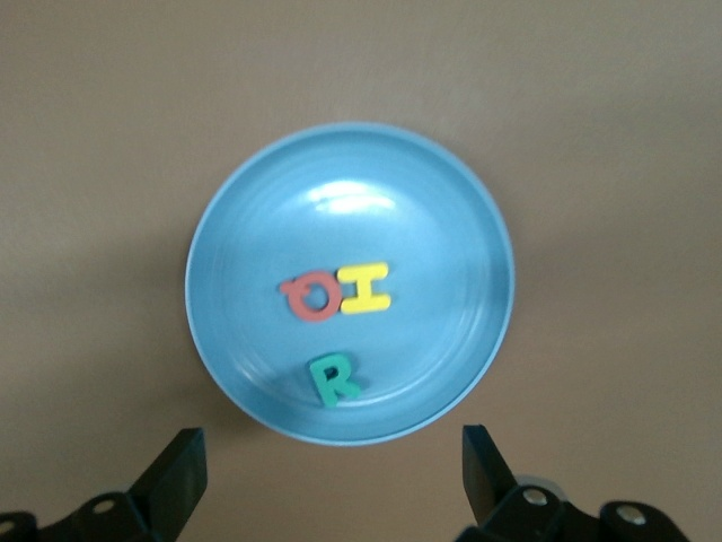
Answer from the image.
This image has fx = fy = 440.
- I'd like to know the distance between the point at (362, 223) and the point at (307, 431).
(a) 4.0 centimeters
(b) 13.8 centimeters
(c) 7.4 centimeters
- (b) 13.8 centimeters
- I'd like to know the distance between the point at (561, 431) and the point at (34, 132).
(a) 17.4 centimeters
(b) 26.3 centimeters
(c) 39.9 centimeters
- (c) 39.9 centimeters
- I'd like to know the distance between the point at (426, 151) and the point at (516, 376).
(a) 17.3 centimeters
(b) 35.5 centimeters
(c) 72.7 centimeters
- (a) 17.3 centimeters
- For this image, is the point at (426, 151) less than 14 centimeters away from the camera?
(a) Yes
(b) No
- (b) No
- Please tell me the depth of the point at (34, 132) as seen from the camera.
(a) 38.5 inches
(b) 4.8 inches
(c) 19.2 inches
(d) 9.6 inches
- (d) 9.6 inches
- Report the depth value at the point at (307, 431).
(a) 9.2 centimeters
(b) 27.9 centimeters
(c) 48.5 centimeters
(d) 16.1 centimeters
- (b) 27.9 centimeters
